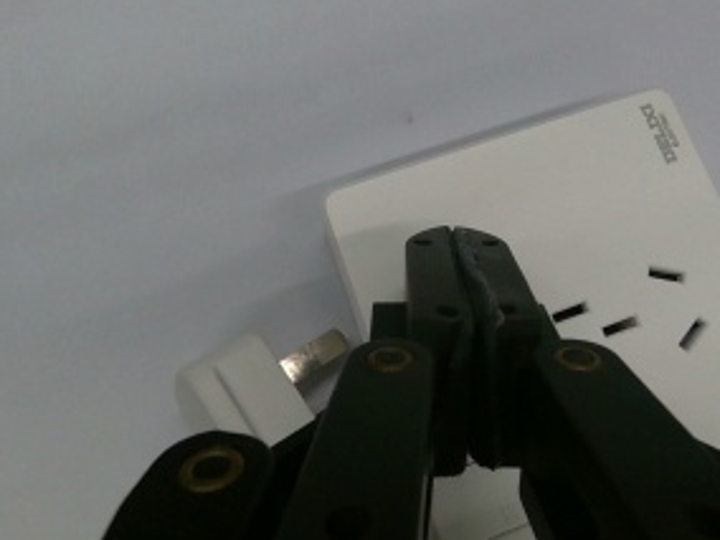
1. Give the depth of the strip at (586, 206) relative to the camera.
11.7 cm
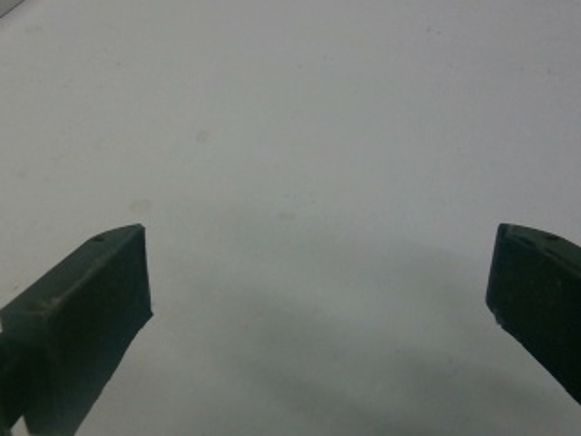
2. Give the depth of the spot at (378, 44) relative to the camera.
22.3 cm
